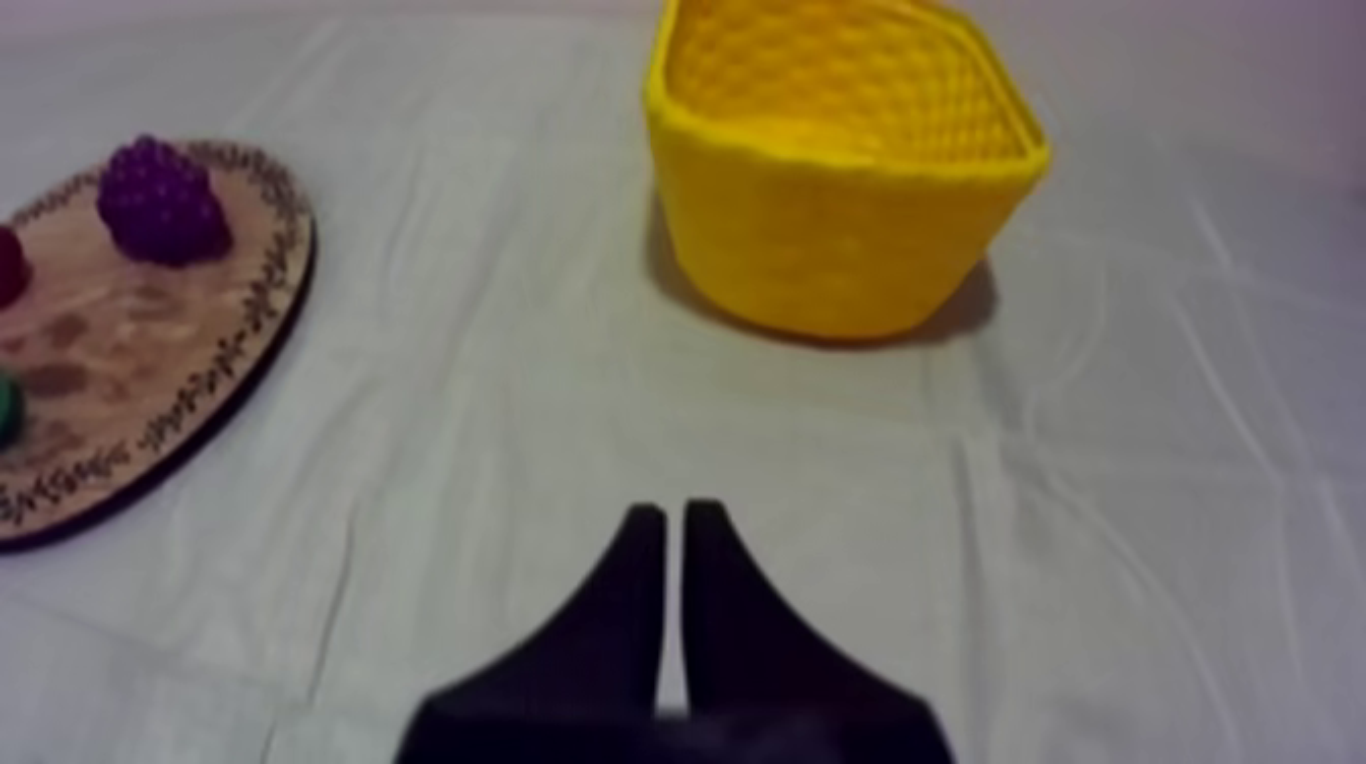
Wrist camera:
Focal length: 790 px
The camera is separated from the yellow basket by 28.0 centimetres.
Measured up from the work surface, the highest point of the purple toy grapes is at 4.9 centimetres.
